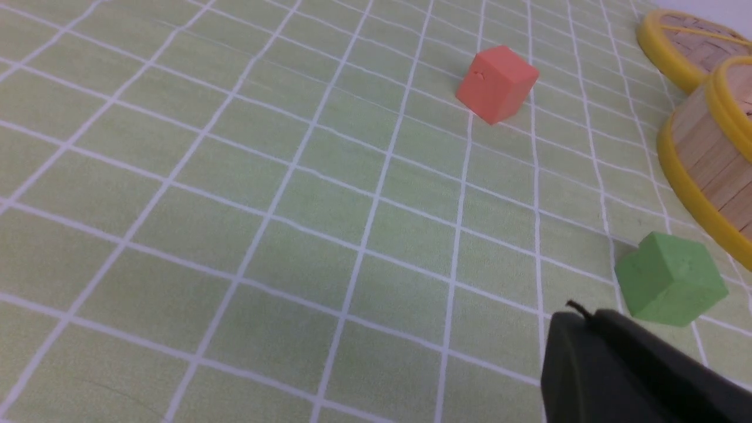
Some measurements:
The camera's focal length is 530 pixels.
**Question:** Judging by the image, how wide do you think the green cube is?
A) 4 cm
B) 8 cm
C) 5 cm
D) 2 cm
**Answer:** C)

